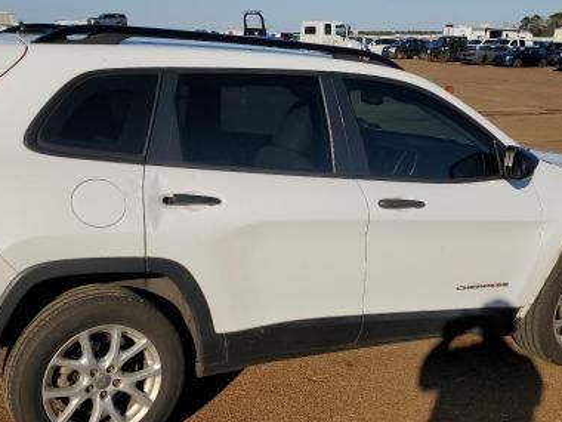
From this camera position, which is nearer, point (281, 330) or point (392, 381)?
point (281, 330)

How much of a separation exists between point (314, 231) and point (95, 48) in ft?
4.17

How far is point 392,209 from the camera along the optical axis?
3.54 m

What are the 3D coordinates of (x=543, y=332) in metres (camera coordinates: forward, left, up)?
(4.23, -1.53, -0.71)

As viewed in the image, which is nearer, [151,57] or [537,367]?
[151,57]

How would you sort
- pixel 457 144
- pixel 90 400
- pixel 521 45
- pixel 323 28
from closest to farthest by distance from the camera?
1. pixel 90 400
2. pixel 457 144
3. pixel 323 28
4. pixel 521 45

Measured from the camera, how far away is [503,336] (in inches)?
179

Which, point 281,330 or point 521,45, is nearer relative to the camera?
point 281,330

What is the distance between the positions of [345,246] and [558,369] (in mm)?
1842

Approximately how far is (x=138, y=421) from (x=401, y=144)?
2.14m

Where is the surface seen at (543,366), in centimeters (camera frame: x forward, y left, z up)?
(441, -160, -95)

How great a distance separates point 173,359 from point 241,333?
346mm

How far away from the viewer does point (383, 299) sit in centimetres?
366

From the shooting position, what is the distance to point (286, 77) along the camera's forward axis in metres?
3.51

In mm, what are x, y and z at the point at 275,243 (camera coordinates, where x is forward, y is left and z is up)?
(3261, 25, -150)

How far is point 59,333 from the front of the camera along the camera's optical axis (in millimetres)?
2919

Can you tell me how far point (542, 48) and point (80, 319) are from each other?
55.1 metres

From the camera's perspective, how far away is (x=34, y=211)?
9.17 ft

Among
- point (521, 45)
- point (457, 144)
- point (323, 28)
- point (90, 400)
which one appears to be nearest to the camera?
point (90, 400)

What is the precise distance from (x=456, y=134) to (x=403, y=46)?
2426 inches

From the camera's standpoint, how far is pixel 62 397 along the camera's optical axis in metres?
3.05

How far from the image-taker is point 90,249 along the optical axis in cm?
290

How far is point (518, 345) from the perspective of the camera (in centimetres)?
450
